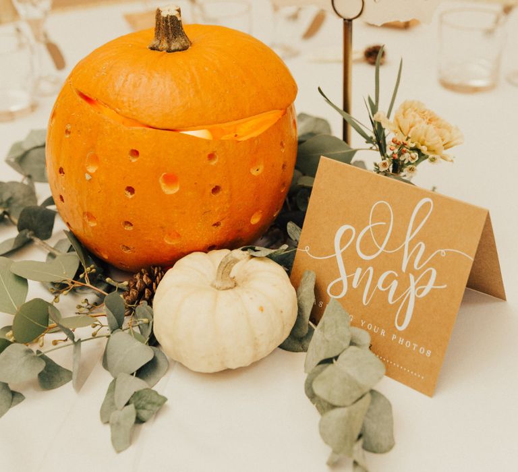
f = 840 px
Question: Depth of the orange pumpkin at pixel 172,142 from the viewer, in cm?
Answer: 58.2 centimeters.

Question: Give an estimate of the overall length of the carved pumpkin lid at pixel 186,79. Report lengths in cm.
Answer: 16.1 centimeters.

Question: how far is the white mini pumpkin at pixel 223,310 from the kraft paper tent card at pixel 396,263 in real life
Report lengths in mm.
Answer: 124 millimeters.

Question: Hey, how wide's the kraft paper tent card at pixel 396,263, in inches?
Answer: 5.3 inches.

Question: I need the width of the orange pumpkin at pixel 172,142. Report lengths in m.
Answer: 0.193 meters.

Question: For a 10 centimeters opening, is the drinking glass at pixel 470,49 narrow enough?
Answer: Yes.

